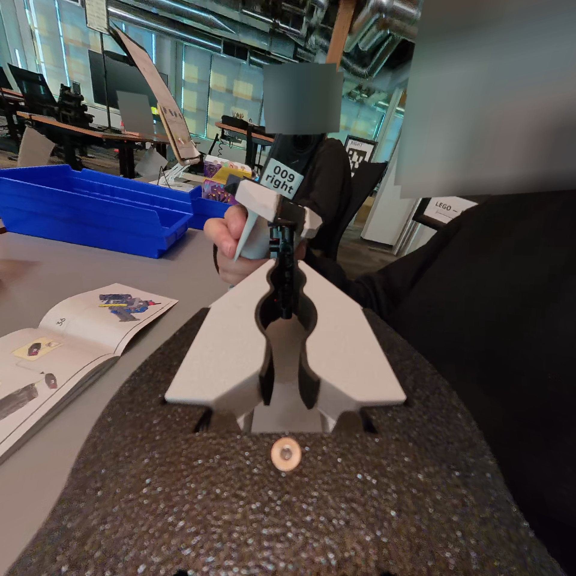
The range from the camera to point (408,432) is 5.7 cm.
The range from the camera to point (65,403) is 22.4 cm.
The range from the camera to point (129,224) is 44.8 cm.
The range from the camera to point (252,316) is 9.2 cm.
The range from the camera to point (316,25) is 366.0 cm.
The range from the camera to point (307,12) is 369.9 cm.
